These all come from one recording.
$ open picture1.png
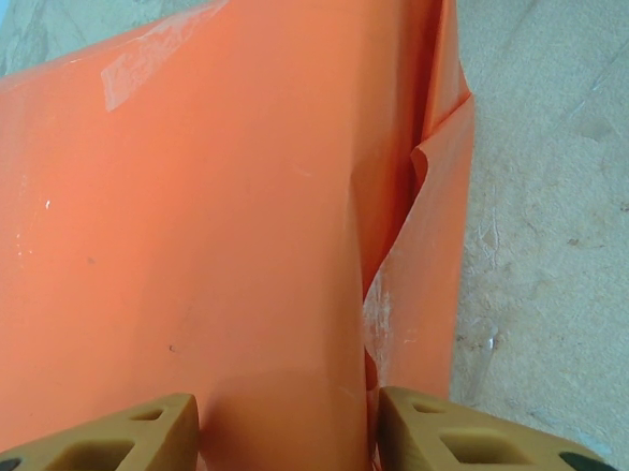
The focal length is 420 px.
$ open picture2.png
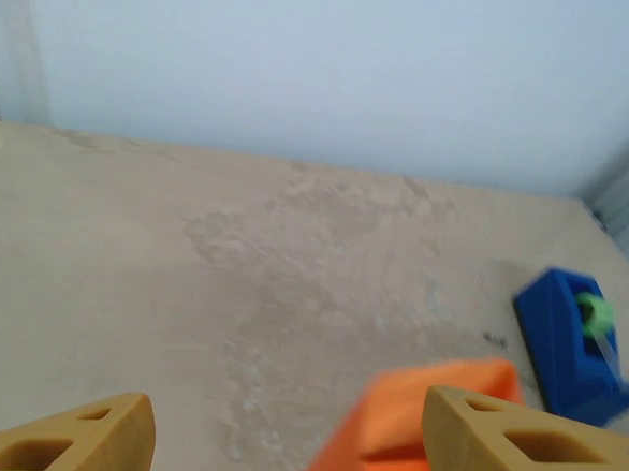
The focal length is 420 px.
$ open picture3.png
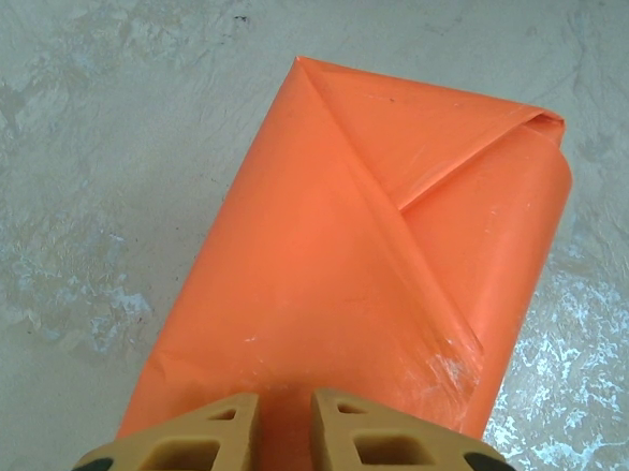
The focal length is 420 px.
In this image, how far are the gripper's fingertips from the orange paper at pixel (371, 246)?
0.041 m
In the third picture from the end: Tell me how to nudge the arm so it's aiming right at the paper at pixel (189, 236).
left 0.023 m, then up 0.031 m
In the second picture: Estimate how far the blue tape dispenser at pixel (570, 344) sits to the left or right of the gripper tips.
right 0.284 m
